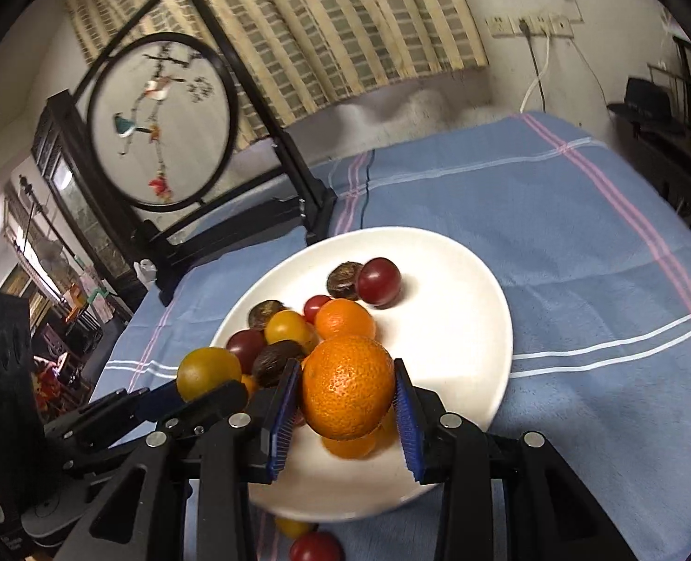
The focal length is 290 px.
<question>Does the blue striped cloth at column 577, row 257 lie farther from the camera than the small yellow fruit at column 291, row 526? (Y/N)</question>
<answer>Y</answer>
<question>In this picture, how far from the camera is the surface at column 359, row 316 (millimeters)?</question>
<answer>Close to 196 millimeters.</answer>
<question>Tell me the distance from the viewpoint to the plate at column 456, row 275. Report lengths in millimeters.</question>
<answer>Around 213 millimeters.</answer>
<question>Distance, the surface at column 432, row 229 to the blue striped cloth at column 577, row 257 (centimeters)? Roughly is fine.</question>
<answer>Approximately 16 centimeters.</answer>
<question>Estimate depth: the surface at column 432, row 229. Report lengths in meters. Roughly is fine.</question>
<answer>0.30 meters or so.</answer>
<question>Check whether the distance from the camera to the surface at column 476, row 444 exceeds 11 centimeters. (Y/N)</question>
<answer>N</answer>
